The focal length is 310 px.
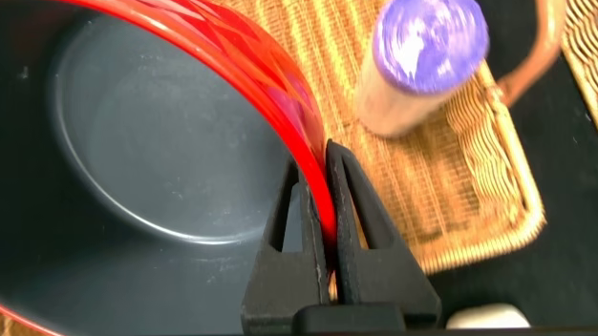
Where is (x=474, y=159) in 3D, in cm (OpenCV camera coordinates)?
(14.0, -0.7, 24.8)

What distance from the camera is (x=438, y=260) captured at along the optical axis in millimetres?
199

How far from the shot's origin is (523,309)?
246mm

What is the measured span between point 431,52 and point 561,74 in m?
0.20

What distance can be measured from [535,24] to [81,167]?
1.253 ft

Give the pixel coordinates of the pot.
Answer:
(136, 167)

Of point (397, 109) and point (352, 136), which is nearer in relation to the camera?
point (397, 109)

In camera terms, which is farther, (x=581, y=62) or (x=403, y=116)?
(x=581, y=62)

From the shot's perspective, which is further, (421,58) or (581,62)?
(581,62)

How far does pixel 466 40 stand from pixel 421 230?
156mm

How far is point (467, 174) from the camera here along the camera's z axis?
0.26 meters

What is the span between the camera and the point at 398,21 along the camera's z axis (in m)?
0.17

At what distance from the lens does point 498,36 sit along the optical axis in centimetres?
28.8

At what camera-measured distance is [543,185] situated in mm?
262

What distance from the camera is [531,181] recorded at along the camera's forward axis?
0.20 meters

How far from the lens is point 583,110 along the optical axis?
27.1 centimetres

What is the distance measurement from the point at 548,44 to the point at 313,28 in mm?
191

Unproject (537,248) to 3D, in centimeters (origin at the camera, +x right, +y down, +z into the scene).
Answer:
(19.4, 6.6, 25.3)
